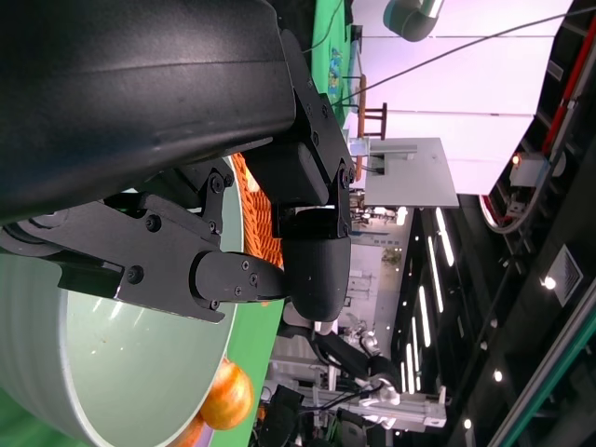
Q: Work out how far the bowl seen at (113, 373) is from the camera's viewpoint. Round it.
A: The depth is 0.2m.
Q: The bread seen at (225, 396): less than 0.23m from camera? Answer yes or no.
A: No.
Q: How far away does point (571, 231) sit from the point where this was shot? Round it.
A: Close to 3.8m.
